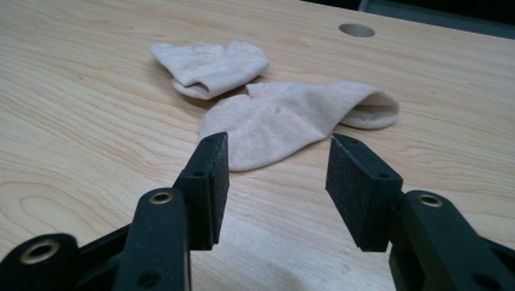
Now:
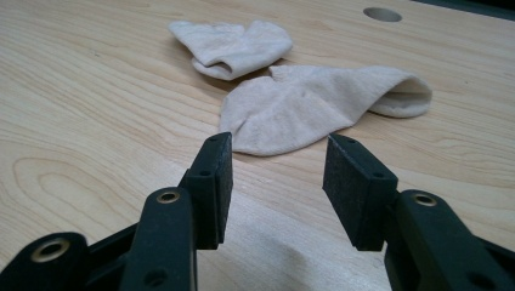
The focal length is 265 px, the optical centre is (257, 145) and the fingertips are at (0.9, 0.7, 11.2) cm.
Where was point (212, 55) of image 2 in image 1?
[191, 76]
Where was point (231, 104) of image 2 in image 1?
[209, 123]
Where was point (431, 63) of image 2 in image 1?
[401, 76]
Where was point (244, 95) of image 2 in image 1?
[221, 113]
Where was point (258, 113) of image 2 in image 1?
[234, 130]
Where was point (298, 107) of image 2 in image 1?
[272, 123]
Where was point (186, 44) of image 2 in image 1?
[166, 65]
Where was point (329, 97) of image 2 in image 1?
[303, 112]
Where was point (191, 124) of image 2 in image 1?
[171, 142]
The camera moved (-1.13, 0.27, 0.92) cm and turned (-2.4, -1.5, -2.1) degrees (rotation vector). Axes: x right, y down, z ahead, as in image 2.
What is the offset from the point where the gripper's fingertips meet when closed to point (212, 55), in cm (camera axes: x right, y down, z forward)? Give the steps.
Match in image 1: (191, 76)
Lens distortion: small
Without the rotation = (191, 76) rotated by (2.4, 1.5, 2.1) degrees = (200, 62)
Parallax in x = 200 - 212 = -12 px
Pixels from centre = 200 - 257 = -57 px
Depth = (focal length * move right - pixels from centre * move ahead) / parallax = (265 * (-1.13) - (-57) * 0.92) / (-12) = (-299.45 - (-52.44)) / (-12) = -247.01 / (-12) = 20.6 cm
Right of the camera = (x - centre x) * depth / focal length = (212 - 257) * 20.6 / 265 = -3.5 cm
Down from the camera = (y - centre y) * depth / focal length = (55 - 145) * 20.6 / 265 = -7.0 cm
From the fingertips = (right, down, depth) - fingertips = (-3.5, -7.0, 20.6) - (0.9, 0.7, 11.2) = (-4.4, -7.7, 9.4) cm
Between the fingers? no
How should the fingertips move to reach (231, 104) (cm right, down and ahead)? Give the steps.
Match in image 1: (209, 123)
Lens distortion: small
Without the rotation = (209, 123) rotated by (2.4, 1.5, 2.1) degrees = (217, 110)
Parallax in x = 217 - 231 = -14 px
Pixels from centre = 217 - 257 = -40 px
Depth = (focal length * move right - pixels from centre * move ahead) / parallax = (265 * (-1.13) - (-40) * 0.92) / (-14) = (-299.45 - (-36.8)) / (-14) = -262.65 / (-14) = 18.8 cm
Right of the camera = (x - centre x) * depth / focal length = (231 - 257) * 18.8 / 265 = -1.8 cm
Down from the camera = (y - centre y) * depth / focal length = (104 - 145) * 18.8 / 265 = -2.9 cm
From the fingertips = (right, down, depth) - fingertips = (-1.8, -2.9, 18.8) - (0.9, 0.7, 11.2) = (-2.7, -3.6, 7.6) cm
Between the fingers? no
